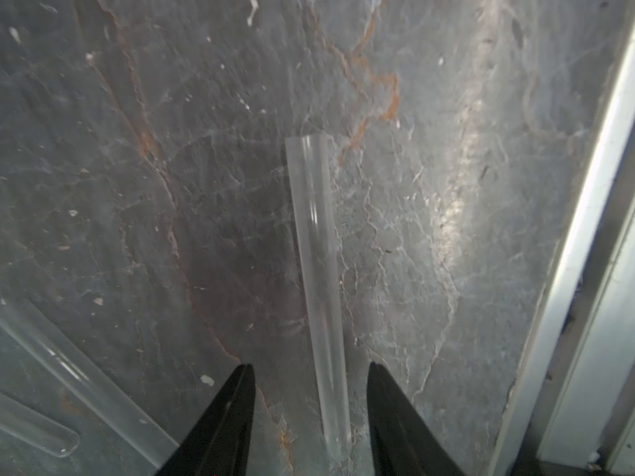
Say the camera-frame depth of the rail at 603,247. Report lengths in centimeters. 10
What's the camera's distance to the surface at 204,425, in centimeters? 7
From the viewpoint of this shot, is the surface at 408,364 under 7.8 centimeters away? Nope
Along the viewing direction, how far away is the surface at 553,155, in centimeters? 9
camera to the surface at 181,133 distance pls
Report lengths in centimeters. 11
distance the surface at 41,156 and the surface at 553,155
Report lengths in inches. 8
